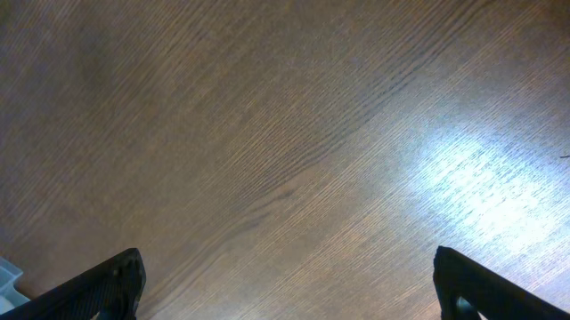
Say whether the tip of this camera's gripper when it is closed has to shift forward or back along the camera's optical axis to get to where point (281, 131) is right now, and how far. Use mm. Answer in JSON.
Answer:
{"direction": "forward", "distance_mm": 199}

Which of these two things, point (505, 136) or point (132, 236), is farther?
point (132, 236)

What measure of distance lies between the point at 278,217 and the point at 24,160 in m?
0.280

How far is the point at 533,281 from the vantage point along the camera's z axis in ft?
1.074

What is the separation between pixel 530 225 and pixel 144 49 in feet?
1.452

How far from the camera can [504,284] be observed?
0.066 meters

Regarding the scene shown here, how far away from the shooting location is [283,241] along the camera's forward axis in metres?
0.323

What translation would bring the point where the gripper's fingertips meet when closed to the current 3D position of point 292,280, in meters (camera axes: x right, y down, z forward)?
(0.012, 0.107, 0.240)

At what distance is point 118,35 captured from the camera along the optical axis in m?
0.275

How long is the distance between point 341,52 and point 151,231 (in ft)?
0.914

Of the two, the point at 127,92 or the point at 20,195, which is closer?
the point at 127,92

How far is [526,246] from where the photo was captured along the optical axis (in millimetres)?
318

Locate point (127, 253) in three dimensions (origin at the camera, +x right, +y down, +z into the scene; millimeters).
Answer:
(-48, 30, 89)

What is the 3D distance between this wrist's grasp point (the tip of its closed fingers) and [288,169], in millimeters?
210

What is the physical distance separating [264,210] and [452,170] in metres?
0.202

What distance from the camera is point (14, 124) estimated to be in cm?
29.8

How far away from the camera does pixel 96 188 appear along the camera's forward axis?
313 mm

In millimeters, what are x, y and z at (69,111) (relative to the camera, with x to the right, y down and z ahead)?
(-219, -49, 294)

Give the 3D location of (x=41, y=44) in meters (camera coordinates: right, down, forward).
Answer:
(-0.235, -0.111, 0.279)

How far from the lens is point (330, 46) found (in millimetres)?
273

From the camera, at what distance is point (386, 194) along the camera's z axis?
307 millimetres

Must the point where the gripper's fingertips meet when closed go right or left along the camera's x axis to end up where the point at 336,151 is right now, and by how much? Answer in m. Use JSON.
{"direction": "right", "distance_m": 0.055}

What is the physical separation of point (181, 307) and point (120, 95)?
0.832ft

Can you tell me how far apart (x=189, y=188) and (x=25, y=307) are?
25.3cm

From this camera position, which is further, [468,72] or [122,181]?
[122,181]
